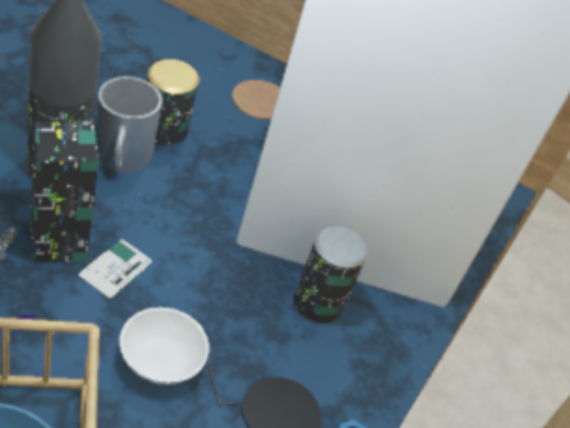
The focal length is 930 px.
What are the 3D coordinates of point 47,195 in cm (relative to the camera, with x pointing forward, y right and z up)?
(108.5, -28.4, 2.2)

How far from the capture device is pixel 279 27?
168.3 centimetres

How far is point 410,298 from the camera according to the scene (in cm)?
128.2

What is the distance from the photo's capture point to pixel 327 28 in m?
1.017

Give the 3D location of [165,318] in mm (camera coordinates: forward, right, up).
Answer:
(1134, -147, -129)

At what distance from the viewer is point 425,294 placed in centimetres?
127.4

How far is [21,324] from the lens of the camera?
959 mm

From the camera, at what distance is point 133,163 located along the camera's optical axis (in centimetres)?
131.2

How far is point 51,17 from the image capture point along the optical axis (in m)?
1.093

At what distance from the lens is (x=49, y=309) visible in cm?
112.8

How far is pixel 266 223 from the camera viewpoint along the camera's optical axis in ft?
4.061
